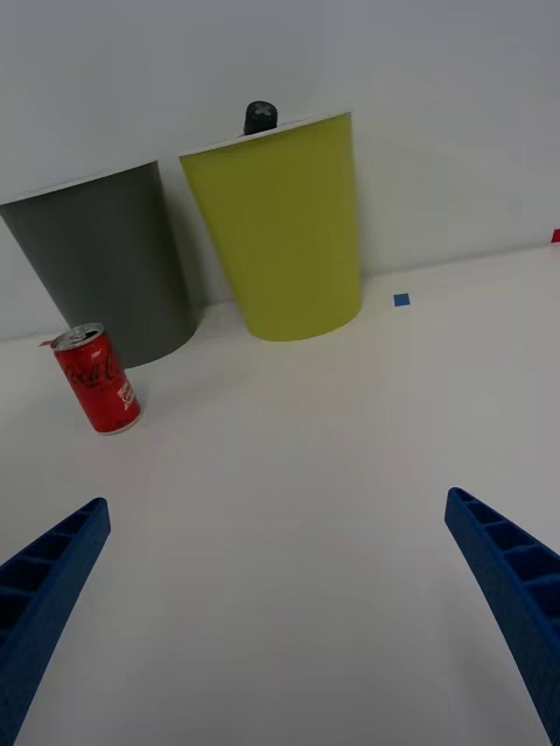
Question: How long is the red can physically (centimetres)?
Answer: 11 centimeters

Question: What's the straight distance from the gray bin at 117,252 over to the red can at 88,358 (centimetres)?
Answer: 16 centimeters

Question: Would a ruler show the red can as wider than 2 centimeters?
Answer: Yes

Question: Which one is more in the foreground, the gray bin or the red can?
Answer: The red can

